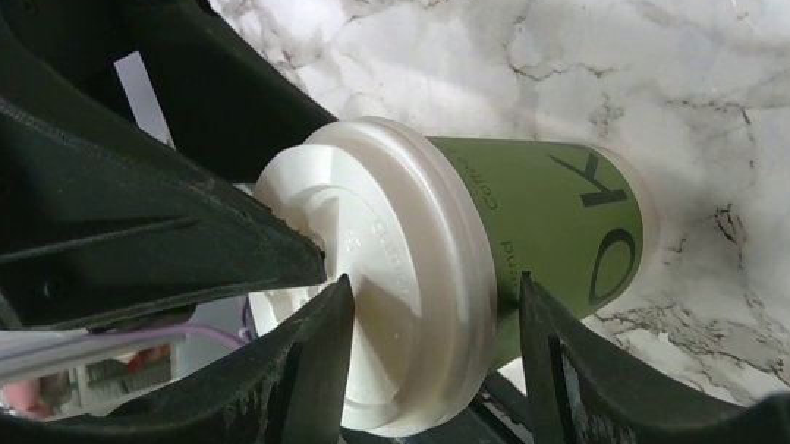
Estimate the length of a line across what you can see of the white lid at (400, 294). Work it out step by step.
True size ≈ 8.1 cm
Endpoints: (335, 121), (448, 419)
Size in the image = sqrt((448 - 335)^2 + (419 - 121)^2) = 319 px
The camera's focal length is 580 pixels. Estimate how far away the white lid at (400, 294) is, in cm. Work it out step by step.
Distance = focal length * true size / size in the image = 580 * 8.1 / 319 = 14.7 cm
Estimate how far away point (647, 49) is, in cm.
20.6
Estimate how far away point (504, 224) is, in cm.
14.8
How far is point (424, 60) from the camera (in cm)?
30.4
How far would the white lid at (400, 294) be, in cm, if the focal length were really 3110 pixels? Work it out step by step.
Distance = focal length * true size / size in the image = 3110 * 8.1 / 319 = 79.0 cm
